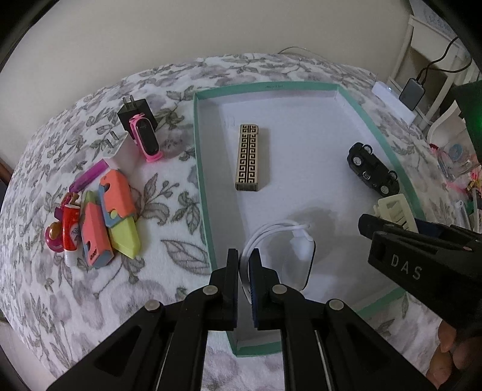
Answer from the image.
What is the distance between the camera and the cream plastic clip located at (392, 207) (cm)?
13.3 centimeters

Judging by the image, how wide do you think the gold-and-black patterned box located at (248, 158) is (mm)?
20 millimeters

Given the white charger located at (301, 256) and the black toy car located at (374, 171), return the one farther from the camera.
the black toy car

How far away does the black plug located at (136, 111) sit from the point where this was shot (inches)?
7.3 inches

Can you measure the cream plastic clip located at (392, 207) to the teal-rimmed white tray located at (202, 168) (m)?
0.193 meters

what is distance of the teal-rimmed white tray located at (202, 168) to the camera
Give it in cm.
18.1 centimeters

